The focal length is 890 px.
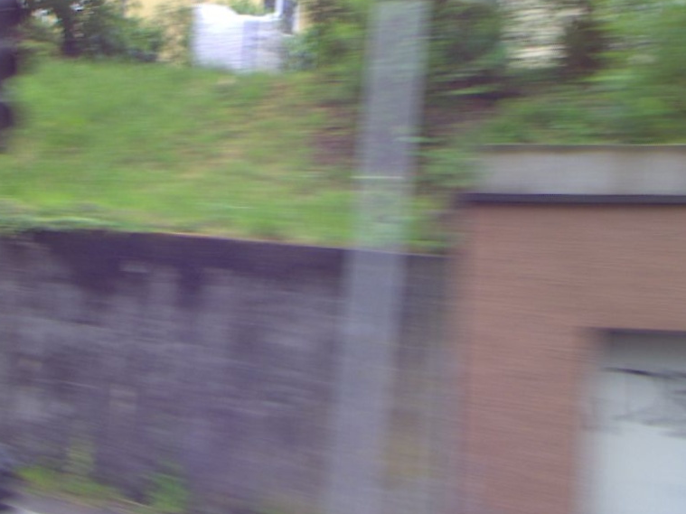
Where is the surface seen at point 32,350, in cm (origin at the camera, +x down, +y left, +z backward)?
(69, 239, -664)

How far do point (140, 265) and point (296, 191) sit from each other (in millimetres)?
1698

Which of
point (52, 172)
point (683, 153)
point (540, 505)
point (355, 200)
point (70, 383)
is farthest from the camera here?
point (52, 172)

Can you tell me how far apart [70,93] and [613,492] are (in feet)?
24.0

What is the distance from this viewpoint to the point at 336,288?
6.08 m

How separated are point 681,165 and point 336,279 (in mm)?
2309

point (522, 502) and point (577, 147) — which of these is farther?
point (577, 147)

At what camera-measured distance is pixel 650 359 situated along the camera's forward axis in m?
5.81

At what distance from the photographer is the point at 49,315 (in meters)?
6.65

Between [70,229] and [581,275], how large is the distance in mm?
3673

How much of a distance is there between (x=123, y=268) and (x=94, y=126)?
3.51 m

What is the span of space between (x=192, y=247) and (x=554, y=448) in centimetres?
279

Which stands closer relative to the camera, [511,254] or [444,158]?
[511,254]

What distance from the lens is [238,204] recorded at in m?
7.46

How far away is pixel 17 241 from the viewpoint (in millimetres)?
6844

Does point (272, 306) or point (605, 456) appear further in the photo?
point (272, 306)

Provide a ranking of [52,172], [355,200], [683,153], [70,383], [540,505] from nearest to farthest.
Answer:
[540,505] → [683,153] → [70,383] → [355,200] → [52,172]

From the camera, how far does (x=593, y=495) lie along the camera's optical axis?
18.9ft

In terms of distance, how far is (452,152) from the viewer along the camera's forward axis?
7.80 meters

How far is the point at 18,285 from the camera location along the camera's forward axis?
677 centimetres

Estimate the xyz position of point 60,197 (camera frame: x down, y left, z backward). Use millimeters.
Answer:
(-506, 2504, -7728)

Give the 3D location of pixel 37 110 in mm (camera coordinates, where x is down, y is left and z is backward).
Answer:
(-1550, 3359, -9637)

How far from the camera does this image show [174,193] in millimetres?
7727
